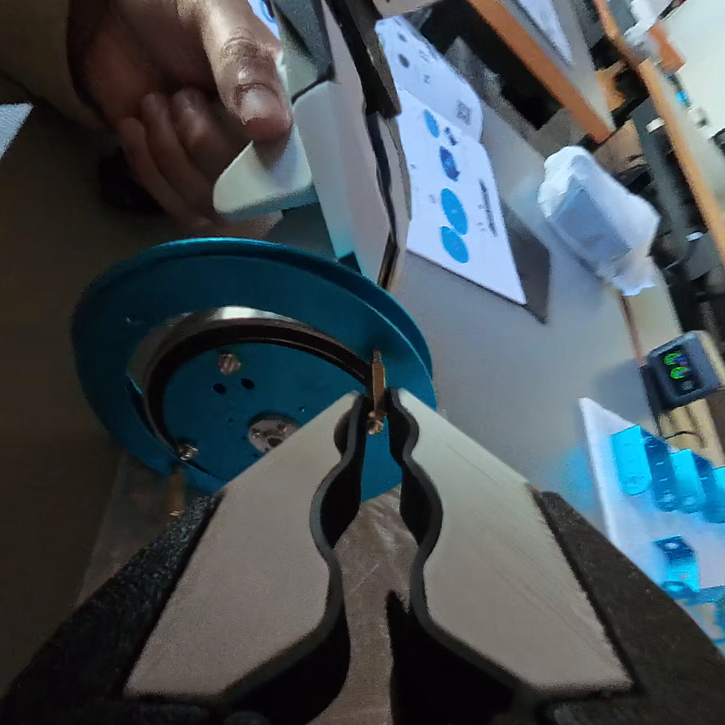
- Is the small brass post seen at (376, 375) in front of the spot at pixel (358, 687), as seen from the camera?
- yes
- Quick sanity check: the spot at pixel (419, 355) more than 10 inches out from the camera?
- no
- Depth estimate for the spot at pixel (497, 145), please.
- 0.640 metres, roughly.
